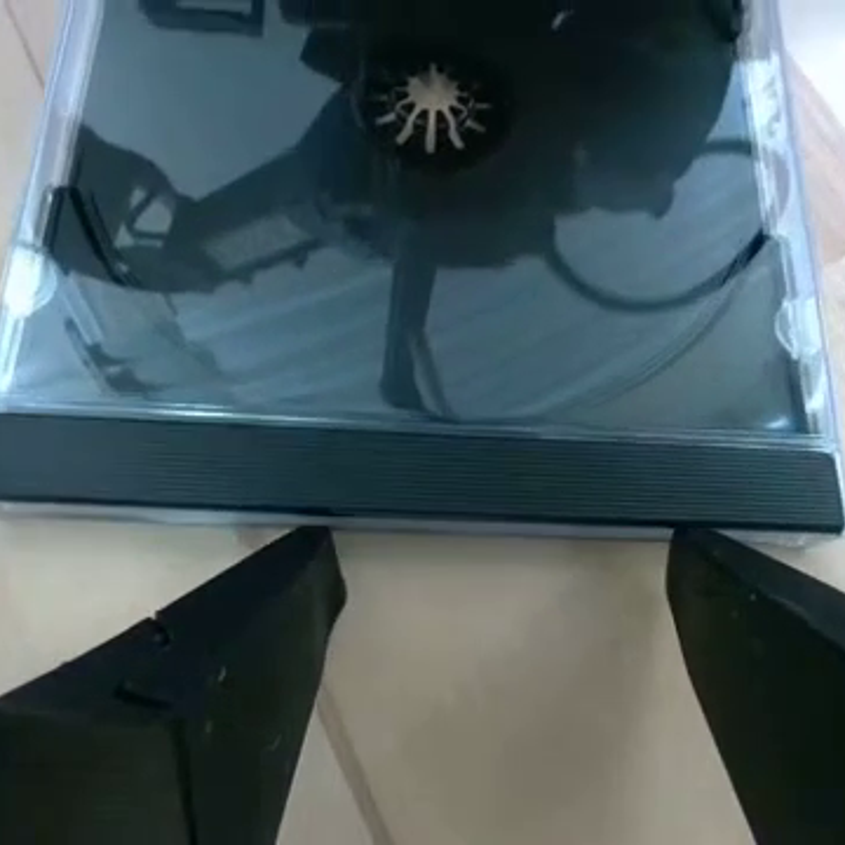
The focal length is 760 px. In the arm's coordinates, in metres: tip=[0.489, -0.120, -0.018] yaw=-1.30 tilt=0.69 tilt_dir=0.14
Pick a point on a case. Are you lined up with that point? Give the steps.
Case: at (411, 280)
Where the gripper would land, going straight down: (499, 568)
Gap right in the image ≈ -0.014 m
Gap up in the image ≈ 0.042 m
Image right, in the arm's axes = (cos(yaw), sin(yaw)) = (cos(-1.30), sin(-1.30)) = (0.267, -0.964)
Image up, in the arm's axes = (-sin(yaw), cos(yaw)) = (0.964, 0.267)
Move = gap right × image right + gap up × image up = -0.014 × (0.267, -0.964) + 0.042 × (0.964, 0.267) = (0.037, 0.025) m
Target = tip + move = (0.489, -0.120) + (0.037, 0.025) = (0.526, -0.095) m
Length of the move = √(0.037² + 0.025²) = 0.045 m
Lined up (within 0.02 m)? 0.045 ≥ 0.02, so no
